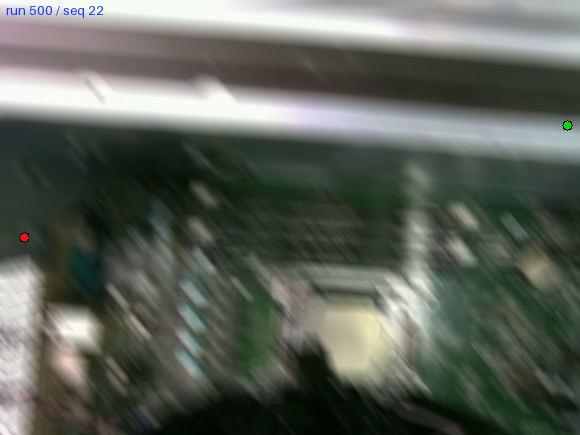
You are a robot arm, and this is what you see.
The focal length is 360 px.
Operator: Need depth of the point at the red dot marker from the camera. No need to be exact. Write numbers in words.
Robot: Fourteen centimetres
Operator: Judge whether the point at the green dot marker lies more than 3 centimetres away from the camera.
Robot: Yes
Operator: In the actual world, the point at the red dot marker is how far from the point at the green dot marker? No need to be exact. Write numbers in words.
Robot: Eighteen centimetres
